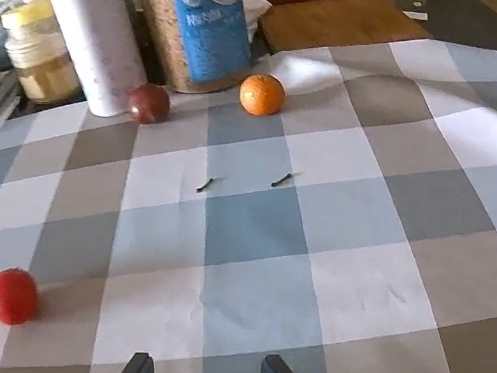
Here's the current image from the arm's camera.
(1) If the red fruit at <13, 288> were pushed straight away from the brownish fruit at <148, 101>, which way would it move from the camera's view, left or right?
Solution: left
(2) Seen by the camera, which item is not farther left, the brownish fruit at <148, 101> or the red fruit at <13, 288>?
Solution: the brownish fruit
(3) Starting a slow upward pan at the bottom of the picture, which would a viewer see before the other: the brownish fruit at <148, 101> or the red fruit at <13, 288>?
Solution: the red fruit
